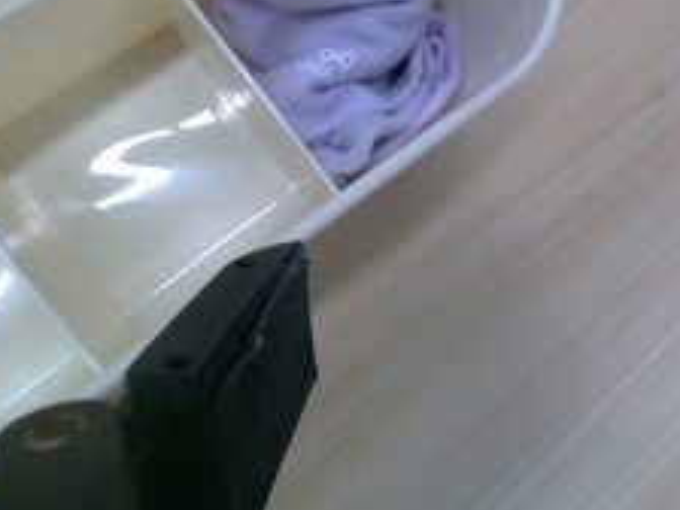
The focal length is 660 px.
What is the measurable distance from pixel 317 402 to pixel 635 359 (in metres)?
0.10

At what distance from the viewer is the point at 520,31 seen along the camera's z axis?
0.13 metres

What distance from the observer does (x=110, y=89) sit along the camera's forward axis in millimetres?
181

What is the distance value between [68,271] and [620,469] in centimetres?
16.9

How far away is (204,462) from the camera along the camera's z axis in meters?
0.07

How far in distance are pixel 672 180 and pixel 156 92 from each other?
159mm

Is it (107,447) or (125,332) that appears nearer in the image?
(107,447)

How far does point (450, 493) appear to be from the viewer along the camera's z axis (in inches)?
7.62

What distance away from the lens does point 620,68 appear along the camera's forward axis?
20.1 centimetres

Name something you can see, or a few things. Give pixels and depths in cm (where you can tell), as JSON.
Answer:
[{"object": "cream plastic divided tray", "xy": [505, 62]}, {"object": "small lilac cloth", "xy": [338, 22], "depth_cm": 15.2}]

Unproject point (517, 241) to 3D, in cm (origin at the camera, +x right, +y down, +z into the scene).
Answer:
(5.5, -0.4, 19.7)

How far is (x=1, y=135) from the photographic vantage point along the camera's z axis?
17.8cm

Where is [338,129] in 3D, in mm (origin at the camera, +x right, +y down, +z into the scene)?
(0, -28, 148)

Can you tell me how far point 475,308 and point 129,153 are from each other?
104mm

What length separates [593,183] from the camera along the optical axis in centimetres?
20.0

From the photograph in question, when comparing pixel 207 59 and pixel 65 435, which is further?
pixel 207 59

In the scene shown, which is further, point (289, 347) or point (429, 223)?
point (429, 223)

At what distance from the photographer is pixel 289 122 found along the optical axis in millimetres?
151
